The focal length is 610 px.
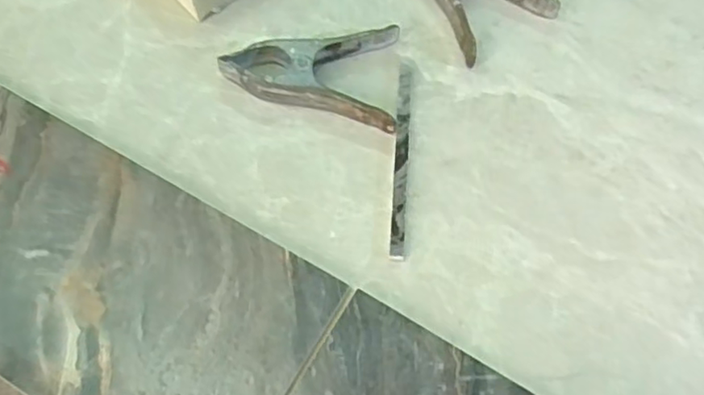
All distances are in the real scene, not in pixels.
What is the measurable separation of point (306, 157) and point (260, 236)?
0.084 meters

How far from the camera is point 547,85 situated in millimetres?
573

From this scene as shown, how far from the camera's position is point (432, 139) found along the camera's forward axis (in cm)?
54.2

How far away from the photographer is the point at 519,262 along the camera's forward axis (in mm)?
497

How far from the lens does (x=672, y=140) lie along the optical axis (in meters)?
0.550

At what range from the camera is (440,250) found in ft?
1.644

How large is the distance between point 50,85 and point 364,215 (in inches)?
12.39

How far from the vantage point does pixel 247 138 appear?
0.540 m

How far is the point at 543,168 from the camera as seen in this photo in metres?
0.536

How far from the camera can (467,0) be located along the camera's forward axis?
614mm

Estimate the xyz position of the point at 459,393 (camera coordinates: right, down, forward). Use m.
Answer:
(0.080, 0.146, 0.450)

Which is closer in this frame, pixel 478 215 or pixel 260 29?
pixel 478 215

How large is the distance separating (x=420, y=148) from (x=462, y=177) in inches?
1.80

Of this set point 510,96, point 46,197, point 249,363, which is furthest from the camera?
point 510,96

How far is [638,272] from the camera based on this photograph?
0.498 m

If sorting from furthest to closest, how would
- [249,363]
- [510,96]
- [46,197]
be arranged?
[510,96] → [46,197] → [249,363]

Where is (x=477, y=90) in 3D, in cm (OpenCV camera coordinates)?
(11.8, -10.0, 56.8)

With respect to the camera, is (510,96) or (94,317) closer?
(94,317)

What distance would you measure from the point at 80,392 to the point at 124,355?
0.039m

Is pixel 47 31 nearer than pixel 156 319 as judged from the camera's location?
No

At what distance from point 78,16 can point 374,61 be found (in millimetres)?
291

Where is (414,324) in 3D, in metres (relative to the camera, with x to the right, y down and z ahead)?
(0.048, 0.099, 0.470)

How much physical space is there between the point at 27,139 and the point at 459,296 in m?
0.393
